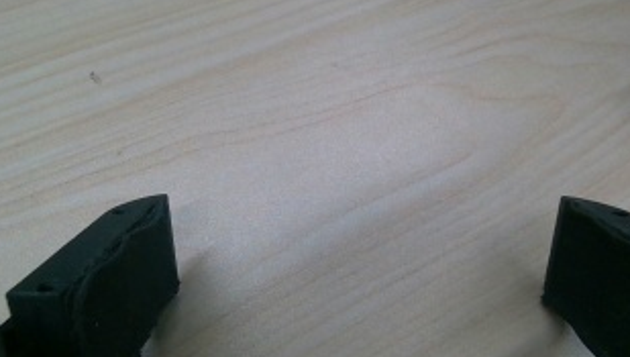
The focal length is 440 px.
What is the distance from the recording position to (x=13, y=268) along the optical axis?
0.338 ft

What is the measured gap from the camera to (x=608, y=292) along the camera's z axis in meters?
0.070

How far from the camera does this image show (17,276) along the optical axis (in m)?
0.102

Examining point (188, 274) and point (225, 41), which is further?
point (225, 41)

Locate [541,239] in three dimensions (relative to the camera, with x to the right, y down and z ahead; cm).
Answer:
(5.4, 1.5, 10.4)

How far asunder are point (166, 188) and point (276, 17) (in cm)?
6.7

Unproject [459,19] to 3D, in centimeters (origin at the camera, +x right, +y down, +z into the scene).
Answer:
(4.6, -5.0, 14.2)

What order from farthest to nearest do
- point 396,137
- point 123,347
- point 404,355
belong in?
point 396,137
point 404,355
point 123,347

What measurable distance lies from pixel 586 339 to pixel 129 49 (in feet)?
0.458

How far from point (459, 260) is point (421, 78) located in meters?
0.056

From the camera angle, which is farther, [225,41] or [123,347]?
[225,41]

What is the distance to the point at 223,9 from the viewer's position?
0.146m

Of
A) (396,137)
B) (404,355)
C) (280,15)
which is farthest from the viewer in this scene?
(280,15)

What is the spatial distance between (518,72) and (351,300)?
85 mm

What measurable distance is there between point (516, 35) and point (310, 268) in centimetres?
9.8

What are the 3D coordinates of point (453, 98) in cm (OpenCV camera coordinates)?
(3.9, -2.2, 12.6)

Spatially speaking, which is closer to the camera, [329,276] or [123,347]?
[123,347]

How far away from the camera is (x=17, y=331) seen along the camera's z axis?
2.38 inches

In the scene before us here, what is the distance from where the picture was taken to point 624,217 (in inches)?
2.90

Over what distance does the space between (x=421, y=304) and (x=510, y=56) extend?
0.083 meters

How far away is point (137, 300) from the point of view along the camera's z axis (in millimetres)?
76

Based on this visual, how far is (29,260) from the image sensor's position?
0.104 metres

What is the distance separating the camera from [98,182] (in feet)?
0.375
